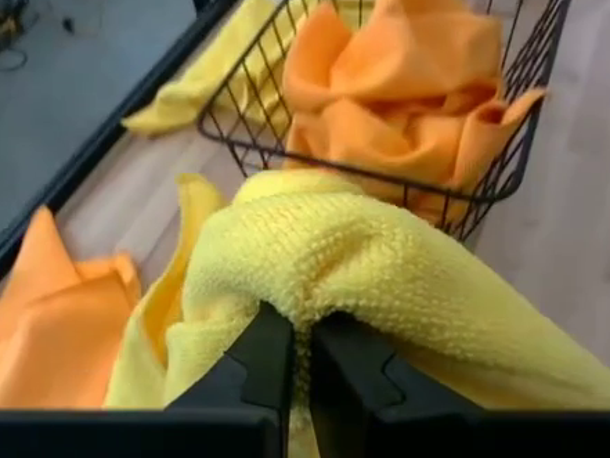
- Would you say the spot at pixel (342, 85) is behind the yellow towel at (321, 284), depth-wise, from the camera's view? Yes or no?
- yes
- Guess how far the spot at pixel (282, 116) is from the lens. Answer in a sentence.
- Seen from the camera, the spot at pixel (282, 116) lies at a depth of 46.9 cm.
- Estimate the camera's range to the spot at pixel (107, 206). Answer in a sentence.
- The depth of the spot at pixel (107, 206) is 45.6 cm.
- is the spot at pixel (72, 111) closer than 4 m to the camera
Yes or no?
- yes
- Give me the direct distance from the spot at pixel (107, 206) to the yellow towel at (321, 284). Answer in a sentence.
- The vector from the spot at pixel (107, 206) to the yellow towel at (321, 284) has a length of 42.4 cm.
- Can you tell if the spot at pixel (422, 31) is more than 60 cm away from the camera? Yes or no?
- no
